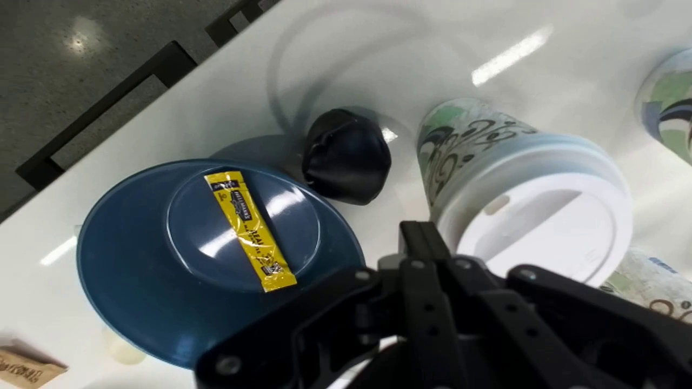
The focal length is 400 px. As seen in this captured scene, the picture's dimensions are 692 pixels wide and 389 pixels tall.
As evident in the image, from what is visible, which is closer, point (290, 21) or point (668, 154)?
point (290, 21)

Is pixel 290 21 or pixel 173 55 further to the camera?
pixel 173 55

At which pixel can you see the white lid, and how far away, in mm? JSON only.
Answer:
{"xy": [563, 222], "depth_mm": 163}

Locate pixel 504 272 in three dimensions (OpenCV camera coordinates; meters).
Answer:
(0.068, 0.033, 0.176)

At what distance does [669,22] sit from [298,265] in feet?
0.961

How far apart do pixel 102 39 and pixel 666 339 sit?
1175 millimetres

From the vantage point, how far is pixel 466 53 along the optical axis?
24.4cm

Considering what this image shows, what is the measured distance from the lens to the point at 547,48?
0.246 meters

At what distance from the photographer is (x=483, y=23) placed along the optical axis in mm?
235

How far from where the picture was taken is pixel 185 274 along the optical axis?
306 millimetres

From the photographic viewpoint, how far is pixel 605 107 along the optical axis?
0.268m

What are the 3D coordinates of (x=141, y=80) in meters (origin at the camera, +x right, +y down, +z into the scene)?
(-0.184, -0.103, 0.352)

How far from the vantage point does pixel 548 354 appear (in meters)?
0.080

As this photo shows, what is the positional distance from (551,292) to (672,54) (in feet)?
0.772

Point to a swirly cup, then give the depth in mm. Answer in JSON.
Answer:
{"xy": [671, 105], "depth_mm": 236}

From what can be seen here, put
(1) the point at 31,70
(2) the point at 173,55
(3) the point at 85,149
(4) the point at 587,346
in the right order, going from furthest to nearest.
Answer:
(1) the point at 31,70, (3) the point at 85,149, (2) the point at 173,55, (4) the point at 587,346

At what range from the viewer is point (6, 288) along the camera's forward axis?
31.8 cm

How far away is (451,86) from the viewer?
0.833 ft

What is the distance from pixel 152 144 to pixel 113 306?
10.8cm
